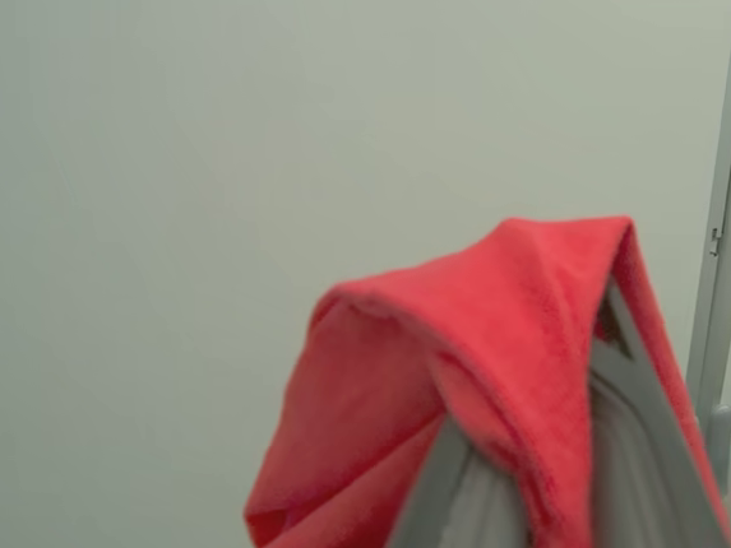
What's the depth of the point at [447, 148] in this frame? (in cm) Close to 58.2 centimeters.
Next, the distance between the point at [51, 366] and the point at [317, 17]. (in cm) About 34.5 centimeters, straight-line.
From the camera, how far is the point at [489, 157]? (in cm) Maybe 59.5 centimeters.
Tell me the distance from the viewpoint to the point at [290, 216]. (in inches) It's roughly 22.4 inches from the lens.
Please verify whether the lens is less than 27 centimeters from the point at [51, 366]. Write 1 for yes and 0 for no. 0
